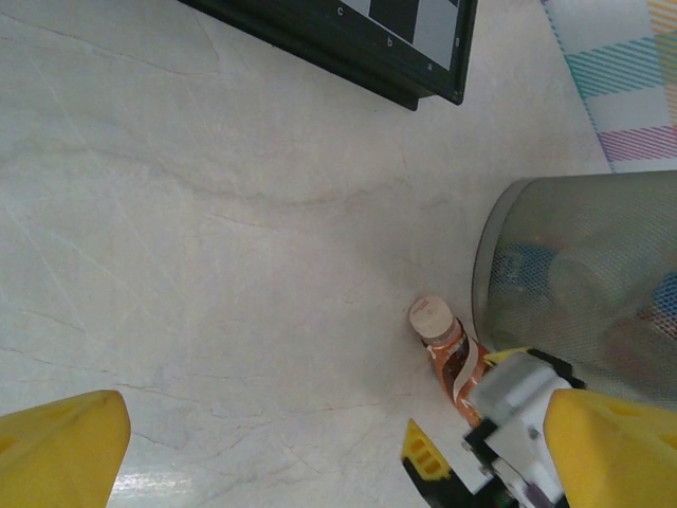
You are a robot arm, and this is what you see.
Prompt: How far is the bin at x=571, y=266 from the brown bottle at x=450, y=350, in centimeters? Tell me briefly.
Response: They're about 12.8cm apart.

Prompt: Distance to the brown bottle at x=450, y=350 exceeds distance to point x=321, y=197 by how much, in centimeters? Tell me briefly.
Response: It's 7.1cm farther away.

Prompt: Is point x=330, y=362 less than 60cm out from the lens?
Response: yes

